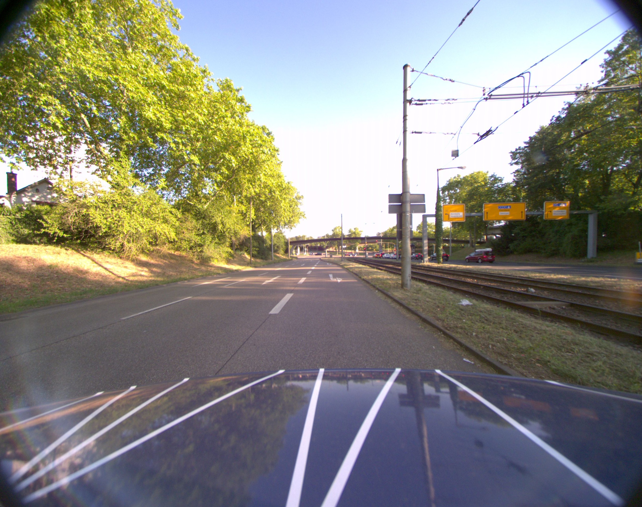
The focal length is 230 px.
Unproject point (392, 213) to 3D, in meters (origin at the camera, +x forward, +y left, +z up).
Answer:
(8.38, -2.63, 1.58)

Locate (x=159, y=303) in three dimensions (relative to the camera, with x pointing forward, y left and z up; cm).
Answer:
(841, 606, -179)

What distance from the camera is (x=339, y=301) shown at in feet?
25.1

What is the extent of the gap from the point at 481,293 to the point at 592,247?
29.0 m

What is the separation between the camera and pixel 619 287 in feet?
28.1

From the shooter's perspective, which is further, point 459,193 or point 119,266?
point 459,193

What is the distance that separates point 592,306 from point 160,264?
23.7 m

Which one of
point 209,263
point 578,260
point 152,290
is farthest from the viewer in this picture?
point 578,260

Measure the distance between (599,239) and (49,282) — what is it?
47.6m

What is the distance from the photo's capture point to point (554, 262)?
93.7 feet

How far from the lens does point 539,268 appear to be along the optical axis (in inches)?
795

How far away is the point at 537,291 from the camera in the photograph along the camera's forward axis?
893cm

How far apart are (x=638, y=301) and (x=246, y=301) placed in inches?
501

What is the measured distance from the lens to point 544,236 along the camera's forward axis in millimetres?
35871

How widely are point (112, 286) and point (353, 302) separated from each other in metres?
12.6

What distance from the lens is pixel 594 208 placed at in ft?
89.3

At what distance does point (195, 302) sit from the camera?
8.33 metres

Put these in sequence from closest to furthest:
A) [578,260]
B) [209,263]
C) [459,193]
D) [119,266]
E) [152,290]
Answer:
[152,290] < [119,266] < [209,263] < [578,260] < [459,193]

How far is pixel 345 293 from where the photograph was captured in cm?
918

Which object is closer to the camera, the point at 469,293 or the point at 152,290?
the point at 469,293

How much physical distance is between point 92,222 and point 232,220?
1250cm

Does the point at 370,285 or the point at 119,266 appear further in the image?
the point at 119,266

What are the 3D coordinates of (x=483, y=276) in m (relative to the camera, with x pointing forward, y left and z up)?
(14.14, -10.13, -1.28)
